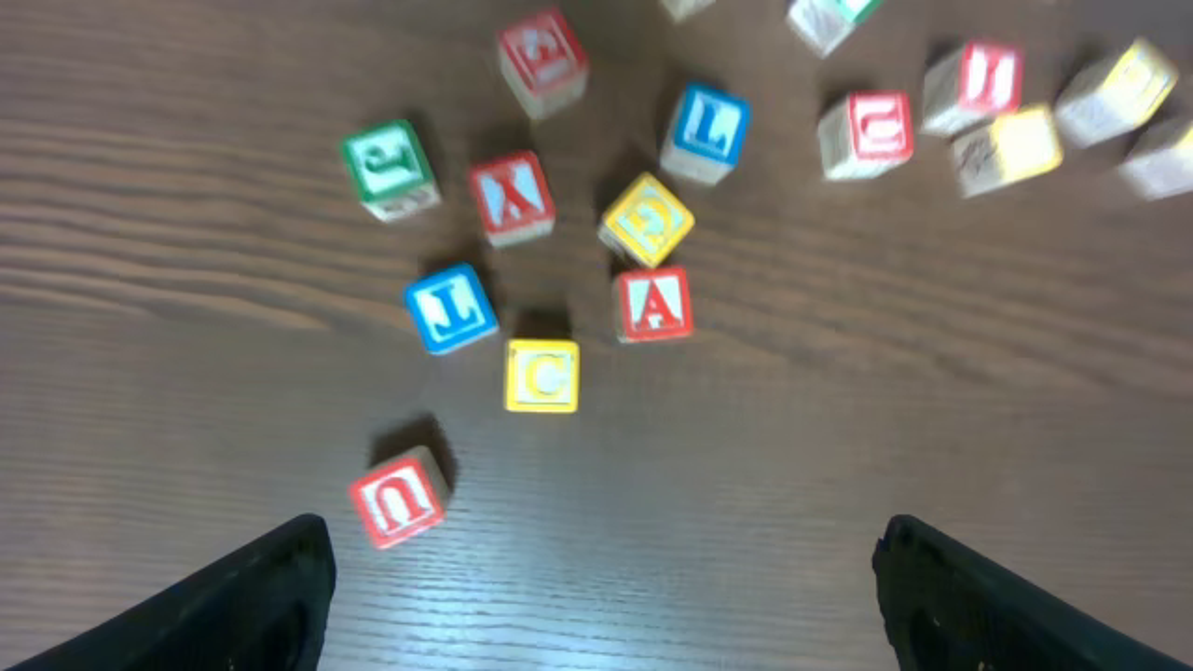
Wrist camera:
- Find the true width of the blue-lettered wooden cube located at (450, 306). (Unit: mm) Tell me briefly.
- The width across the blue-lettered wooden cube located at (450, 306) works out to 30 mm.
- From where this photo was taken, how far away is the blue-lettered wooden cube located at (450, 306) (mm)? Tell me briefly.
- The blue-lettered wooden cube located at (450, 306) is at a depth of 253 mm.
